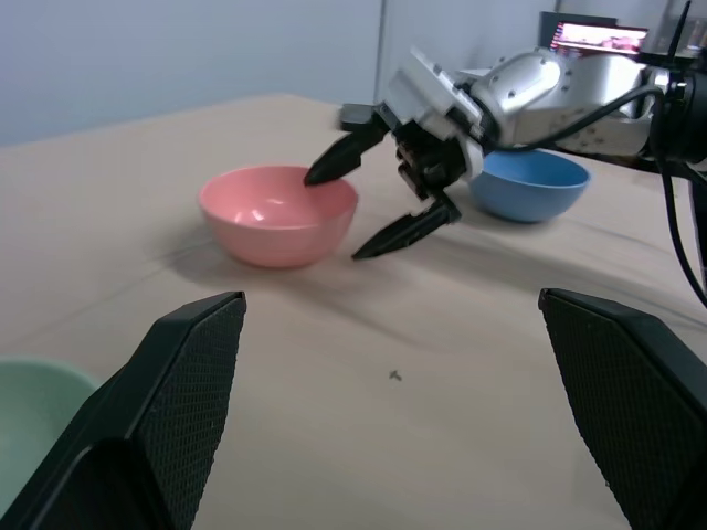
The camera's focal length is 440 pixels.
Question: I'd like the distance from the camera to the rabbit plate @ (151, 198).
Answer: Not found.

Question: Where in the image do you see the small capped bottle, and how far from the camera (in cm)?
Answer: Can't see any small capped bottle.

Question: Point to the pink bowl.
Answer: (278, 213)

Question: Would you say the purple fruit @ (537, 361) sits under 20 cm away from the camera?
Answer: Not in this picture.

